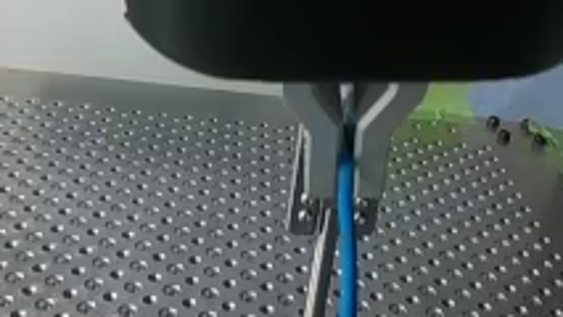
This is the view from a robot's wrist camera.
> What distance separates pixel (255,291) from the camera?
42.6 centimeters
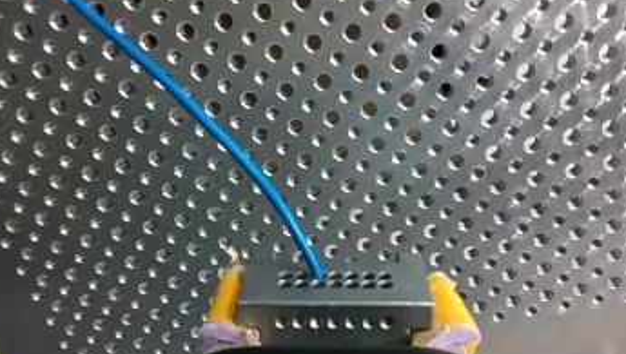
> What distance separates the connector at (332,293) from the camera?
11.8 centimeters
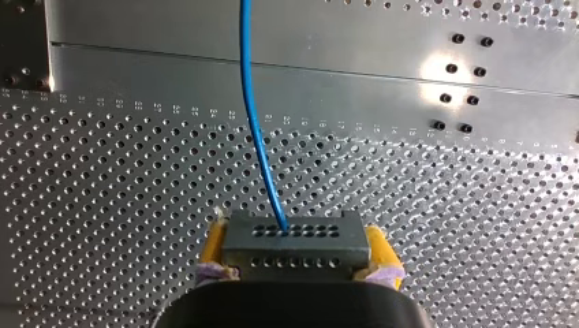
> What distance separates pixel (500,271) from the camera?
50.8 centimeters
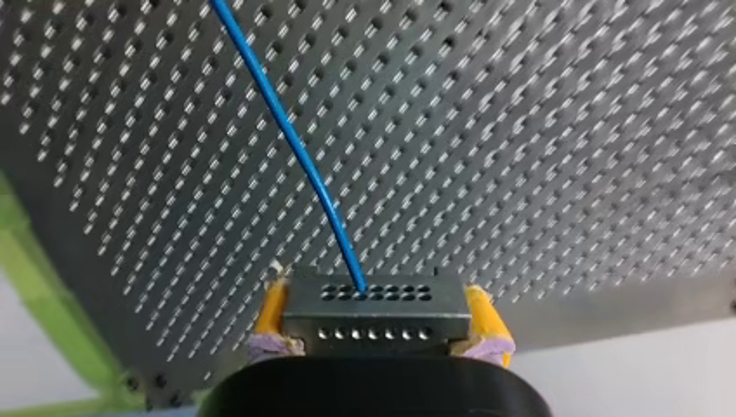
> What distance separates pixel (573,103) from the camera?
33.0 centimeters
